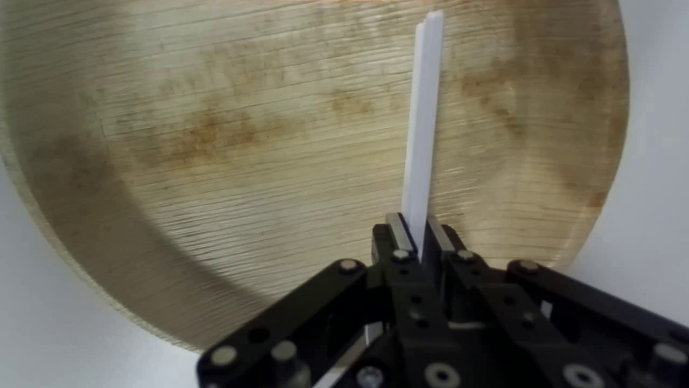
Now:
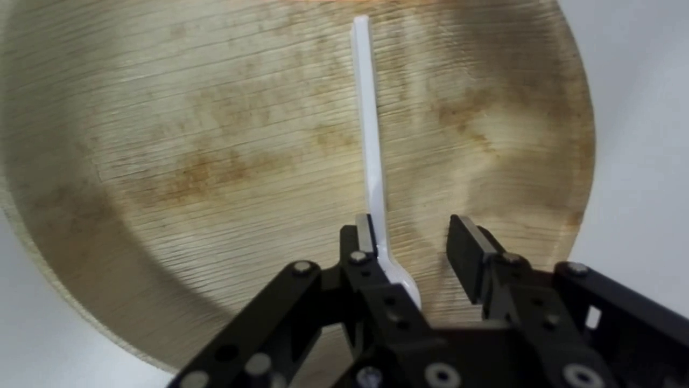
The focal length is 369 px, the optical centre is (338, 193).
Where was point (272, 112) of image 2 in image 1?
[287, 73]
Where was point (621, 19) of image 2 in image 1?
out of view
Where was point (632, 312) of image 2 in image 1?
on the gripper
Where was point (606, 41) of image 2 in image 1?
out of view
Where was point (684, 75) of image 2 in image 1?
out of view
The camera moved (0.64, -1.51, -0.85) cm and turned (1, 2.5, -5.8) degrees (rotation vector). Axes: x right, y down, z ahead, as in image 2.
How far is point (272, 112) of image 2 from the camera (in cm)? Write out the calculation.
Match in image 1: (287, 73)
Lens distortion: small
Corrected for the turn = (287, 73) rotated by (-1, -2.5, 5.8) degrees = (283, 74)
Shift in y = 74 − 112 = -38 px
Pixels from centre = 74 − 193 = -119 px
Depth = (focal length × move down − pixels from centre × move ahead) / shift = (369 × (-1.51) − (-119) × (-0.85)) / (-38) = (-557.19 − 101.15) / (-38) = -658.34 / (-38) = 17.3 cm
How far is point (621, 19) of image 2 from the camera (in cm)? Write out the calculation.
Match in image 1: out of view, so can't triangulate
Depth ≈ 16.6 cm
